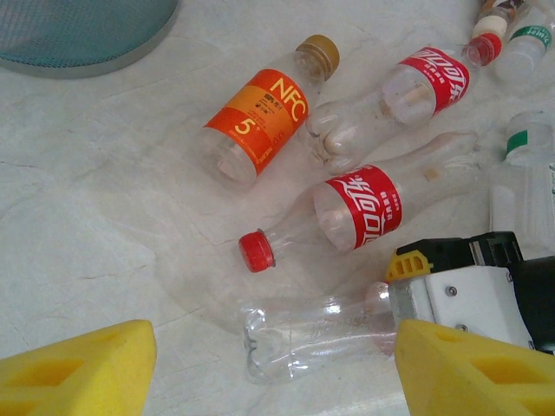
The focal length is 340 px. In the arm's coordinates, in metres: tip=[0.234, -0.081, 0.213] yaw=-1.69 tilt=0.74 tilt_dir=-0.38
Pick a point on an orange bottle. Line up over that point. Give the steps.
Orange bottle: at (260, 121)
Spot straight below the gripper: (218, 312)
Error right in the picture ≈ 0.022 m
Error up in the picture ≈ 0.139 m
Picture right, in the arm's axes = (cos(yaw), sin(yaw)) = (cos(-1.69), sin(-1.69)) = (-0.119, -0.993)
Picture up, in the arm's axes = (-sin(yaw), cos(yaw)) = (0.993, -0.119)
Move = error right * picture right + error up * picture up = 0.022 * (-0.119, -0.993) + 0.139 * (0.993, -0.119) = (0.135, -0.038) m
Goal = tip + move = (0.234, -0.081) + (0.135, -0.038) = (0.369, -0.119) m
Distance to move = sqrt(0.135^2 + (-0.038)^2) = 0.140 m
Lined up already (within 0.02 m)? 0.140 >= 0.02, so no
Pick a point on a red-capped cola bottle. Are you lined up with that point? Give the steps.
Red-capped cola bottle: at (360, 208)
Spot straight below the gripper: (218, 312)
Error right in the picture ≈ 0.099 m
Error up in the picture ≈ 0.076 m
Picture right, in the arm's axes = (cos(yaw), sin(yaw)) = (cos(-1.69), sin(-1.69)) = (-0.119, -0.993)
Picture up, in the arm's axes = (-sin(yaw), cos(yaw)) = (0.993, -0.119)
Move = error right * picture right + error up * picture up = 0.099 * (-0.119, -0.993) + 0.076 * (0.993, -0.119) = (0.064, -0.107) m
Goal = tip + move = (0.234, -0.081) + (0.064, -0.107) = (0.298, -0.188) m
Distance to move = sqrt(0.064^2 + (-0.107)^2) = 0.125 m
Lined up (within 0.02 m)? 0.125 >= 0.02, so no
